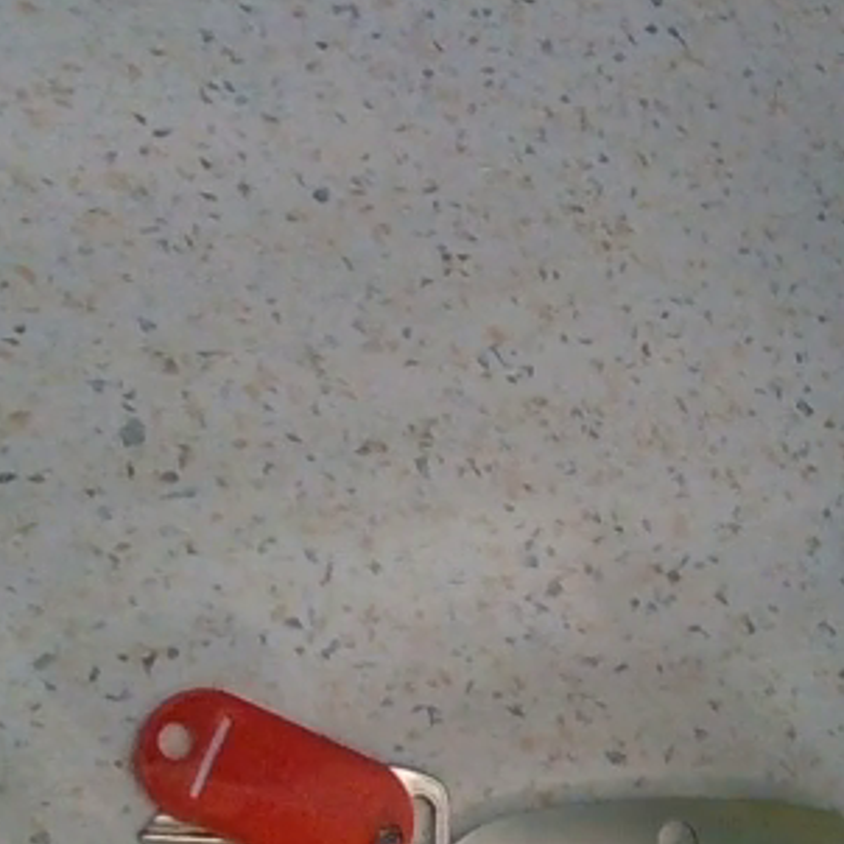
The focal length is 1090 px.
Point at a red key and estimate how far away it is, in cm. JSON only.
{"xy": [222, 764], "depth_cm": 18.1}
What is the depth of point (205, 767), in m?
0.18
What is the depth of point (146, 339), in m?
0.19
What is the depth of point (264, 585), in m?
0.19
